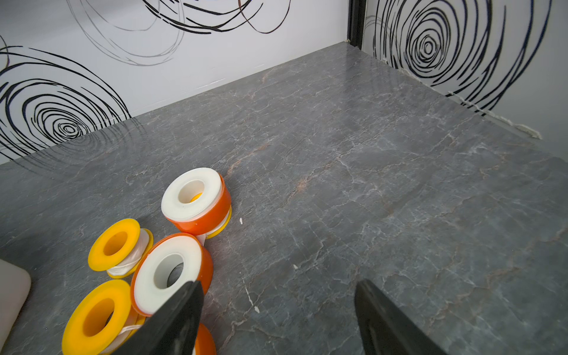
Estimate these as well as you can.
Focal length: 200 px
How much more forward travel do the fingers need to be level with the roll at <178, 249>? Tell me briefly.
Around 89 mm to go.
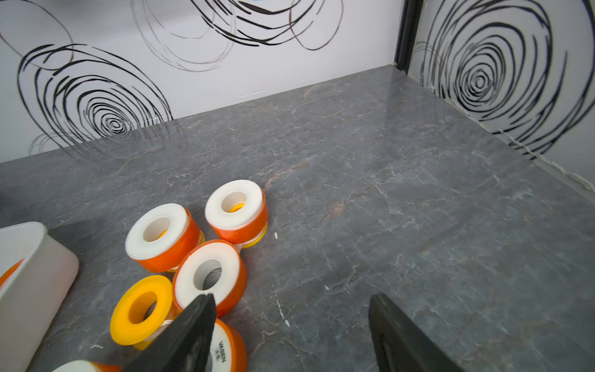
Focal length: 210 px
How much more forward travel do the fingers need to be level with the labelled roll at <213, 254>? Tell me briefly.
Around 110 mm to go.
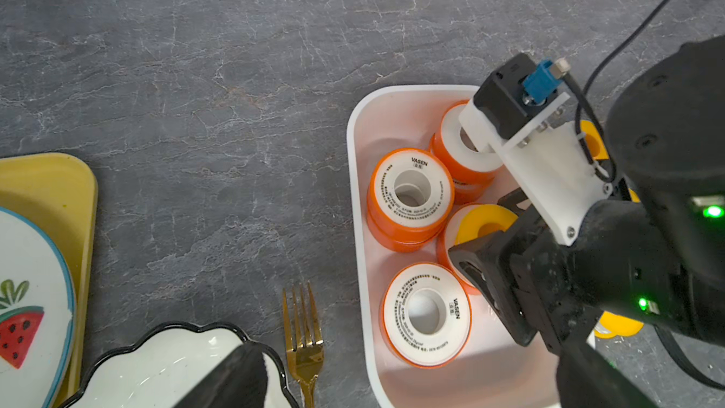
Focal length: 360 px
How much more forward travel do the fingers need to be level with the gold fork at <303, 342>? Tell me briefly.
Around 124 mm to go.
